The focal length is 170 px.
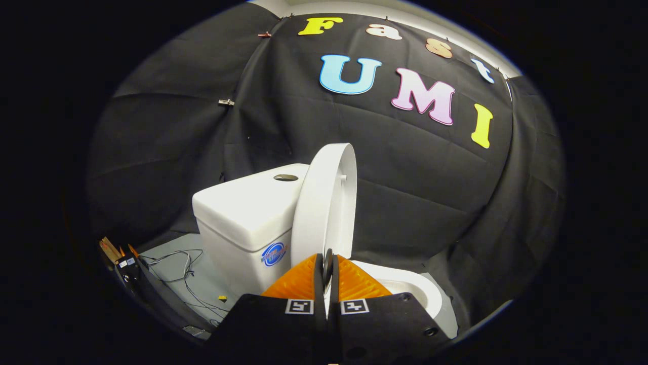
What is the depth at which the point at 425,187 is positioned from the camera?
0.710 meters

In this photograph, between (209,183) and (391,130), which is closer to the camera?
(391,130)

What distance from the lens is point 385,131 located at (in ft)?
2.245

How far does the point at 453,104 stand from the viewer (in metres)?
0.566

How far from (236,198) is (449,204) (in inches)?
36.21

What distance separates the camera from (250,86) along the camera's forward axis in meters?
0.723

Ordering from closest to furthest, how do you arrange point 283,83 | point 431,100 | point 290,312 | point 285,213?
point 290,312 < point 285,213 < point 431,100 < point 283,83

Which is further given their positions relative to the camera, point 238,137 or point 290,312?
point 238,137

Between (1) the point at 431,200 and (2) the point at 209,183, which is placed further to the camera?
(2) the point at 209,183

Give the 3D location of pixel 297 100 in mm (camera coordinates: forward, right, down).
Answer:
(710, -154, -513)

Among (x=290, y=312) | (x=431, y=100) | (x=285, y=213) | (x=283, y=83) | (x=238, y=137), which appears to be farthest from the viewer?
(x=238, y=137)

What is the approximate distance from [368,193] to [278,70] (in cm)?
93.6

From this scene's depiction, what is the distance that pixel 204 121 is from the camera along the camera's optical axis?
65.4cm

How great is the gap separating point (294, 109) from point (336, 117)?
0.717 feet

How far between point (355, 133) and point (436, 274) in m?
1.099

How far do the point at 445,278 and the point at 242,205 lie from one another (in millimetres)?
1190

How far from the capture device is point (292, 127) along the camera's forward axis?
75.2cm

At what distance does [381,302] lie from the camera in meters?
0.064

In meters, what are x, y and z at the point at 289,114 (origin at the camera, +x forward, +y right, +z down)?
(0.735, -0.194, -0.426)

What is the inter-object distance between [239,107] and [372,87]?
74.7cm

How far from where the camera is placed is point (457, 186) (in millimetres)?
671

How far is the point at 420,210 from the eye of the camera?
0.743 metres

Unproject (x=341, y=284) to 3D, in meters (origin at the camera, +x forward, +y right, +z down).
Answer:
(0.091, 0.009, 0.071)
